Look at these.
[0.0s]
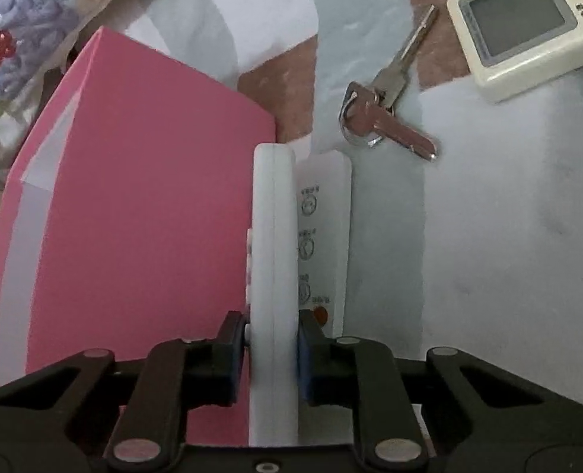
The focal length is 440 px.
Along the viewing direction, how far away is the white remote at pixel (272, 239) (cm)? Maybe 13.0cm.
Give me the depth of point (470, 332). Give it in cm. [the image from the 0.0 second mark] 13.3cm.
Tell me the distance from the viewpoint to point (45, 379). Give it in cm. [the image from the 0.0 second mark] It's about 7.4cm away.
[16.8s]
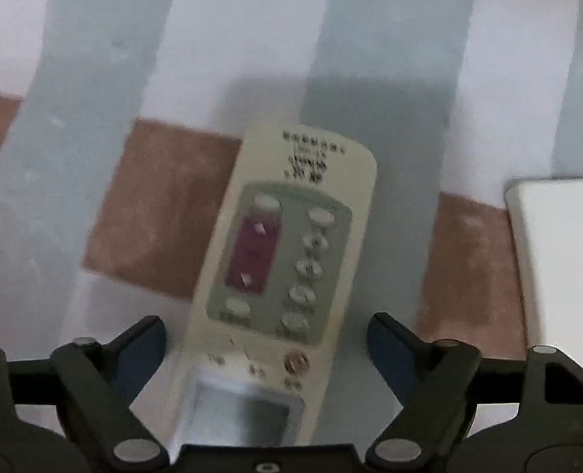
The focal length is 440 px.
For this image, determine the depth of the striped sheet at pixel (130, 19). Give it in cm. It's 16.8cm away.
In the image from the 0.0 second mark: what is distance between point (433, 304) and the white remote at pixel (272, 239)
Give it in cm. Approximately 6.0cm.
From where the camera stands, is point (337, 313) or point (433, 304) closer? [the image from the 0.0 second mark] It looks like point (433, 304) is nearer.
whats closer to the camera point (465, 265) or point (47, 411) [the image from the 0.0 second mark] It looks like point (47, 411) is nearer.
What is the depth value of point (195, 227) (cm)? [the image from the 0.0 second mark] It's 17.7cm away.
